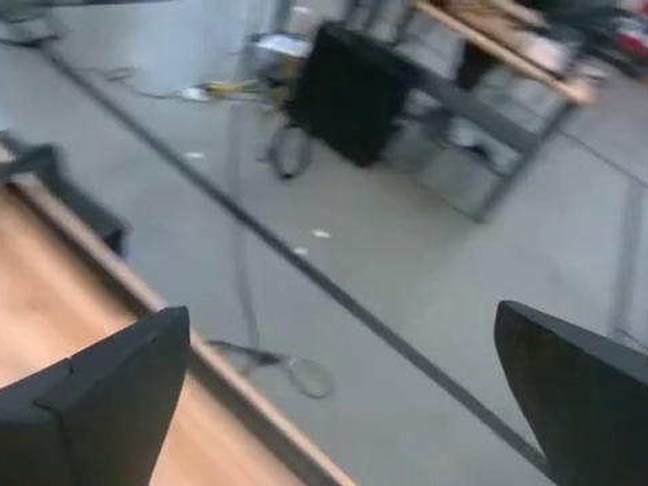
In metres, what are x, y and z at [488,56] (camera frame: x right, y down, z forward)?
(0.844, -0.966, 2.287)

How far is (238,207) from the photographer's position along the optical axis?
81.82 inches

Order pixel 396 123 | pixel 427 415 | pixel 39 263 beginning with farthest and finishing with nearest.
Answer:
pixel 396 123 > pixel 427 415 > pixel 39 263

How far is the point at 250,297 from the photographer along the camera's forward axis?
1.739m

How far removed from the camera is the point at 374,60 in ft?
7.557

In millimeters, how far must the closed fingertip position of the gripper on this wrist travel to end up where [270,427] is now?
424

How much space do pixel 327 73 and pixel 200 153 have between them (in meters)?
0.838

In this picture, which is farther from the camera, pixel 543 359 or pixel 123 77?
pixel 123 77

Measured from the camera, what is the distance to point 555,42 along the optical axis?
220.7 centimetres

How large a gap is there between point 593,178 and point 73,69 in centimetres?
396.2

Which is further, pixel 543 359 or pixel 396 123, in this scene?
pixel 396 123

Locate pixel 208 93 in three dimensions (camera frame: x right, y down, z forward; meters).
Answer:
(-0.721, -0.929, 2.689)

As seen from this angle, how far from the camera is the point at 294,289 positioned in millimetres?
1855

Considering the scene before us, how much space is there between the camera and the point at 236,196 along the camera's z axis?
6.949ft

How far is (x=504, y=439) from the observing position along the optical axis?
5.629 feet

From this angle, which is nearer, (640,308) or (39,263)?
(39,263)

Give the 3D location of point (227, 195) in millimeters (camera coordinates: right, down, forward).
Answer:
(-471, -232, 2103)

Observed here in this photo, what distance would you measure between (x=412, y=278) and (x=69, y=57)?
2273mm

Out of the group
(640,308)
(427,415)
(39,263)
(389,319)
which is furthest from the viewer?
(640,308)

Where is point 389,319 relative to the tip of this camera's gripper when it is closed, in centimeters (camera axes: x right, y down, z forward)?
(27.9, 31.5, 181.7)

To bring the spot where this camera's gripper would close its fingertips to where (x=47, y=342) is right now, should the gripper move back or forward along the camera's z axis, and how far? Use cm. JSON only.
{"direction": "forward", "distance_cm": 36.0}

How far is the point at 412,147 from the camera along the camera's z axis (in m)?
3.085

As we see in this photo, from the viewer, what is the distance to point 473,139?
3.095 metres

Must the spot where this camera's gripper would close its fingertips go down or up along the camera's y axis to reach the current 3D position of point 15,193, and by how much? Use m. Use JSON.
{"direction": "up", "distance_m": 0.087}

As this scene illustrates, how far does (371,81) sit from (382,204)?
66.8 cm

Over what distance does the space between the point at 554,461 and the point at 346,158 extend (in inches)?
104.89

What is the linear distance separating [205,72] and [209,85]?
169 millimetres
